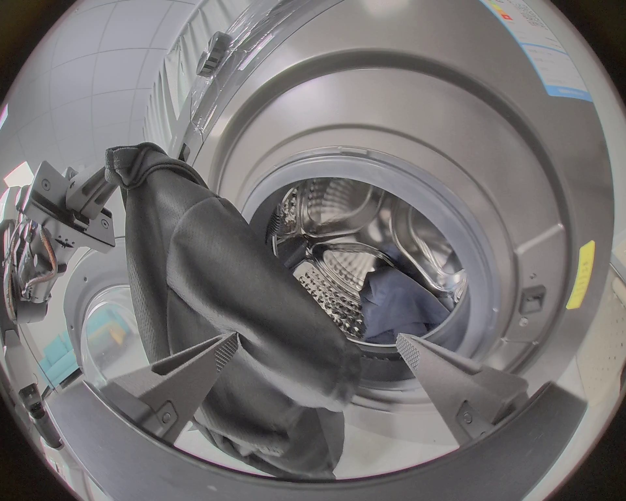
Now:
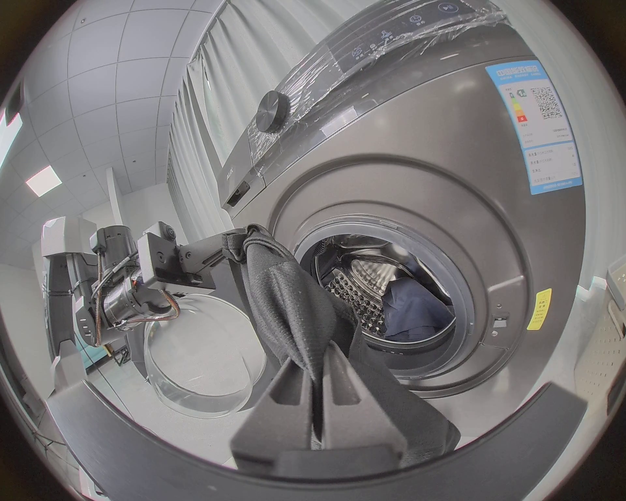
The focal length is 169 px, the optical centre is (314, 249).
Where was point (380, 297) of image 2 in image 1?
[357, 293]
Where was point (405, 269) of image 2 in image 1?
[385, 258]
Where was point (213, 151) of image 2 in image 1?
hidden
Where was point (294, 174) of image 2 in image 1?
[230, 115]
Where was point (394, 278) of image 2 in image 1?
[373, 269]
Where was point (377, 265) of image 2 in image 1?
[354, 255]
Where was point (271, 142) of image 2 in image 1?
[207, 85]
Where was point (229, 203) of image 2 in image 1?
hidden
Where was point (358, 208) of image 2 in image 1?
[310, 140]
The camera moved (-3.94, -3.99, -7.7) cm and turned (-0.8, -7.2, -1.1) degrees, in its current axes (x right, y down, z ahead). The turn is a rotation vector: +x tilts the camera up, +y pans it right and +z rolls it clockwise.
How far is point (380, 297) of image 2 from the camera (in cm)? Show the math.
In image 1: (357, 293)
Lens distortion: small
With the camera's turn undone = (357, 293) rotated by (0.8, 7.2, 1.1) degrees = (379, 293)
Disparity in y = 293 − 297 = -4 px, too small to triangulate
Estimated depth ≈ 53.8 cm
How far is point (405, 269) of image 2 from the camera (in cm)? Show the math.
In image 1: (385, 258)
Lens distortion: too large to triangulate
Estimated depth ≈ 46.8 cm
